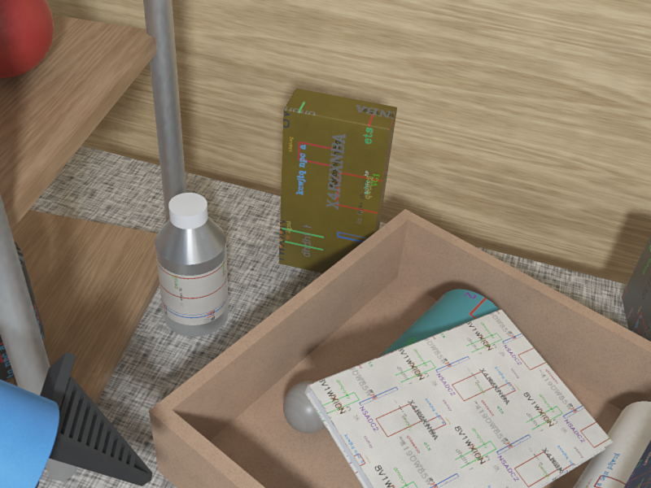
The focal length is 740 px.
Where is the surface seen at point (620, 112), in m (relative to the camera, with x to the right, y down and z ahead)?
(0.295, -0.131, 0.737)

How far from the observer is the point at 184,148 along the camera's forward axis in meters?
0.95

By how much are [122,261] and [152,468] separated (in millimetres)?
216

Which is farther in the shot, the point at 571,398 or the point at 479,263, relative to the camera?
the point at 479,263

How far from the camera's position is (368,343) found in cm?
64.5

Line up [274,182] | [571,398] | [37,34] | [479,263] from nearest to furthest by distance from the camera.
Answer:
[37,34]
[571,398]
[479,263]
[274,182]

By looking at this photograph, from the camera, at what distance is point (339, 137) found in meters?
0.61

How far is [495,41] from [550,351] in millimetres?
311

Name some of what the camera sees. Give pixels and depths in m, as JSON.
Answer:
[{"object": "book", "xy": [458, 413], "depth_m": 0.497}, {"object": "bottle", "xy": [192, 268], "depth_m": 0.588}, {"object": "box", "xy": [331, 176], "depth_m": 0.634}]

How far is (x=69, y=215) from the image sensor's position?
752mm

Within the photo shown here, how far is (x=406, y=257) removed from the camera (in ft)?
2.26

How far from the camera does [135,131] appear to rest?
955 millimetres

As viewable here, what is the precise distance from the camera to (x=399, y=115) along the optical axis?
818 mm

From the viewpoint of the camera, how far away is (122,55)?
54.3 centimetres

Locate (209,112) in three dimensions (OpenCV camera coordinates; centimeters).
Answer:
(-14.1, -16.0, 89.8)

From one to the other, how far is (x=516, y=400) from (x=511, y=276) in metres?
0.13

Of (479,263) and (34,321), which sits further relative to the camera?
(479,263)

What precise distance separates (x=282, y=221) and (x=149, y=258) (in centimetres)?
13.2
